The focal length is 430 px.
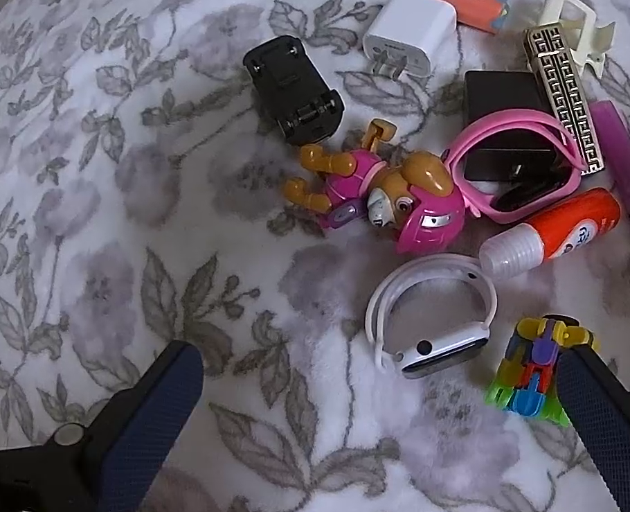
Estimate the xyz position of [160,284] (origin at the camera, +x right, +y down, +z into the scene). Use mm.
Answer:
(-85, 17, 225)

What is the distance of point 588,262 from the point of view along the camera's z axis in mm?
173

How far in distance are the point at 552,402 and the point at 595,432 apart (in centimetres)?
7.6

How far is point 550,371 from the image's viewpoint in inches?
5.59

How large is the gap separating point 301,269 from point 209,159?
8.9cm

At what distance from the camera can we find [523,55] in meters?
0.209

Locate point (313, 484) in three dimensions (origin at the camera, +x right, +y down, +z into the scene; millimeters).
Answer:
(-4, 106, 177)

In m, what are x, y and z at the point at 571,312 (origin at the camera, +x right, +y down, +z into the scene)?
(0.117, 0.028, 0.170)

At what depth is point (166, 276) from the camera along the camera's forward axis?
0.738 ft

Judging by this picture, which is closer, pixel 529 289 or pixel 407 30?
pixel 529 289

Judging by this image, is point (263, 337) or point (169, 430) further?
point (263, 337)

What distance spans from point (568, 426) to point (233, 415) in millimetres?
157

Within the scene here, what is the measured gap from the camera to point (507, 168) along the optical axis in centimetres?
18.3

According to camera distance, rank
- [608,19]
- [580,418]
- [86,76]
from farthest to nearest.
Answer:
[86,76], [608,19], [580,418]

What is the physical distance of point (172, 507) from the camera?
189 millimetres

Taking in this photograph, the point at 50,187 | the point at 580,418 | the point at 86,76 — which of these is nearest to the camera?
the point at 580,418

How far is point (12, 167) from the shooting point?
29.4 centimetres

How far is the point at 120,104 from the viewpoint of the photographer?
0.898ft

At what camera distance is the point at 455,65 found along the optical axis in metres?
0.218

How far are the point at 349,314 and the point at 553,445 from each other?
4.48 inches

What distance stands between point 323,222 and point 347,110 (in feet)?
0.222

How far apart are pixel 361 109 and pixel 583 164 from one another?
122mm

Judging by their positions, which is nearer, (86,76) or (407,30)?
(407,30)
